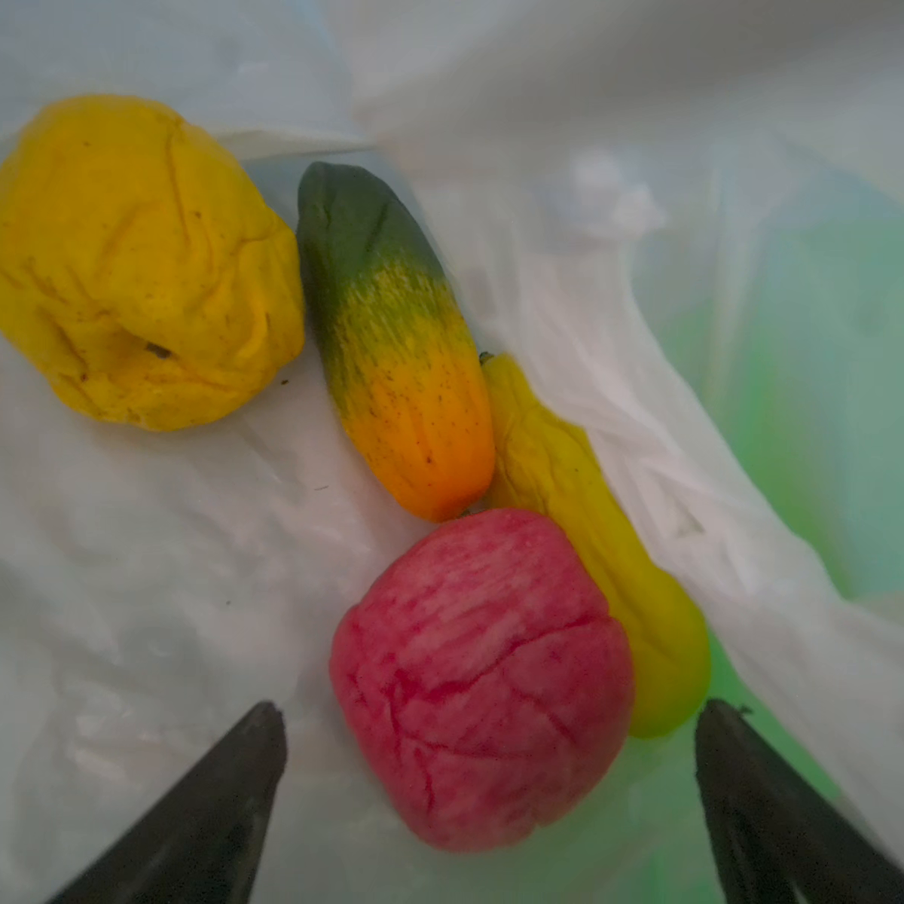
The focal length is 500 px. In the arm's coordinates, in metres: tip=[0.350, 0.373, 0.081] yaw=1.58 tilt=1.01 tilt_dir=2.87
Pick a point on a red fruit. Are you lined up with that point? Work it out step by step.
Red fruit: pixel (481, 680)
Where the gripper would land if lowered straight down: (451, 725)
Gap right in the picture: about 0.006 m
Gap up in the picture: about 0.008 m
Picture right, in the arm's axes = (cos(yaw), sin(yaw)) = (cos(1.58), sin(1.58)) = (-0.009, 1.000)
Picture up, in the arm's axes = (-sin(yaw), cos(yaw)) = (-1.000, -0.009)
Move = gap right * picture right + gap up * picture up = 0.006 * (-0.009, 1.000) + 0.008 * (-1.000, -0.009) = (-0.008, 0.006) m
New position = tip + move = (0.350, 0.373) + (-0.008, 0.006) = (0.342, 0.379) m
Distance to move = sqrt((-0.008)^2 + 0.006^2) = 0.010 m
Lined up (within 0.02 m)? 0.010 < 0.02, so yes
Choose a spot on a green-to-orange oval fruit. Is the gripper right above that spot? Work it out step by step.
Green-to-orange oval fruit: pixel (395, 345)
Where the gripper would land if lowered straight down: (451, 725)
Gap right in the picture: about -0.019 m
Gap up in the picture: about 0.086 m
Picture right, in the arm's axes = (cos(yaw), sin(yaw)) = (cos(1.58), sin(1.58)) = (-0.009, 1.000)
Picture up, in the arm's axes = (-sin(yaw), cos(yaw)) = (-1.000, -0.009)
Move = gap right * picture right + gap up * picture up = -0.019 * (-0.009, 1.000) + 0.086 * (-1.000, -0.009) = (-0.086, -0.020) m
New position = tip + move = (0.350, 0.373) + (-0.086, -0.020) = (0.264, 0.353) m
Distance to move = sqrt((-0.086)^2 + (-0.020)^2) = 0.088 m
Lined up (within 0.02 m)? 0.088 >= 0.02, so no
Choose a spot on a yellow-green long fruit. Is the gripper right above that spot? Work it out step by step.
Yellow-green long fruit: pixel (602, 563)
Where the gripper would land if lowered straight down: (451, 725)
Gap right in the picture: about 0.042 m
Gap up in the picture: about 0.036 m
Picture right, in the arm's axes = (cos(yaw), sin(yaw)) = (cos(1.58), sin(1.58)) = (-0.009, 1.000)
Picture up, in the arm's axes = (-sin(yaw), cos(yaw)) = (-1.000, -0.009)
Move = gap right * picture right + gap up * picture up = 0.042 * (-0.009, 1.000) + 0.036 * (-1.000, -0.009) = (-0.036, 0.042) m
New position = tip + move = (0.350, 0.373) + (-0.036, 0.042) = (0.314, 0.415) m
Distance to move = sqrt((-0.036)^2 + 0.042^2) = 0.055 m
Lined up (within 0.02 m)? 0.055 >= 0.02, so no
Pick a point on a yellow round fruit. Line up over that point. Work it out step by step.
Yellow round fruit: pixel (137, 262)
Where the gripper would land if lowered straight down: (451, 725)
Gap right in the picture: about -0.078 m
Gap up in the picture: about 0.083 m
Picture right, in the arm's axes = (cos(yaw), sin(yaw)) = (cos(1.58), sin(1.58)) = (-0.009, 1.000)
Picture up, in the arm's axes = (-sin(yaw), cos(yaw)) = (-1.000, -0.009)
Move = gap right * picture right + gap up * picture up = -0.078 * (-0.009, 1.000) + 0.083 * (-1.000, -0.009) = (-0.082, -0.079) m
New position = tip + move = (0.350, 0.373) + (-0.082, -0.079) = (0.268, 0.294) m
Distance to move = sqrt((-0.082)^2 + (-0.079)^2) = 0.114 m
Lined up already (within 0.02 m)? 0.114 >= 0.02, so no
